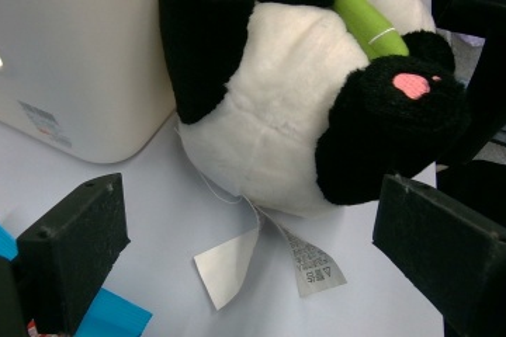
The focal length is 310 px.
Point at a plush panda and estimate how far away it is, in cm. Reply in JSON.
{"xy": [314, 115], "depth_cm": 14.4}
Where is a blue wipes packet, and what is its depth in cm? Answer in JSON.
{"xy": [114, 319], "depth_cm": 14.6}
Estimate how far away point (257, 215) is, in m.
0.211
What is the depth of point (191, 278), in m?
0.191
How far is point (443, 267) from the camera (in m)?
0.076
